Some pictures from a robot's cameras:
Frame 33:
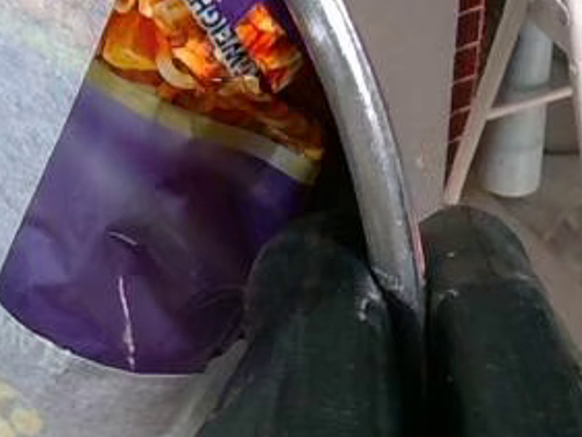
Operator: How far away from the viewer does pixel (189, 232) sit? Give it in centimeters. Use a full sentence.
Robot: Pixel (189, 232) has a depth from the camera of 10.6 centimetres.
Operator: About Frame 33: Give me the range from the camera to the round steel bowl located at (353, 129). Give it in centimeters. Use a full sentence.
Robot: From where the picture was taken, the round steel bowl located at (353, 129) is about 8.8 centimetres away.
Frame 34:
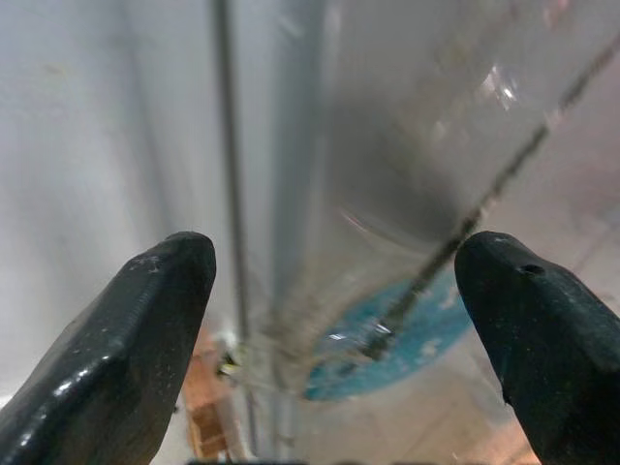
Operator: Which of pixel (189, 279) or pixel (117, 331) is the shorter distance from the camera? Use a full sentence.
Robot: Measured from the camera, the closer of pixel (189, 279) and pixel (117, 331) is pixel (117, 331).
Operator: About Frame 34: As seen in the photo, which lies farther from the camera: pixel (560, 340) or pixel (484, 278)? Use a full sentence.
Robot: When pixel (560, 340) and pixel (484, 278) are compared by camera distance, the farther is pixel (484, 278).
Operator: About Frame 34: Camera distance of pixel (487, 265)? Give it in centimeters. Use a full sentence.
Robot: The scene depth at pixel (487, 265) is 8.7 centimetres.
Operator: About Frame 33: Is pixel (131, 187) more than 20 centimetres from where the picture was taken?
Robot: no
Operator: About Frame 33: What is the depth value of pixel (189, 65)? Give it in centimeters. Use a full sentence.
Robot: The photo places pixel (189, 65) at a depth of 9.5 centimetres.
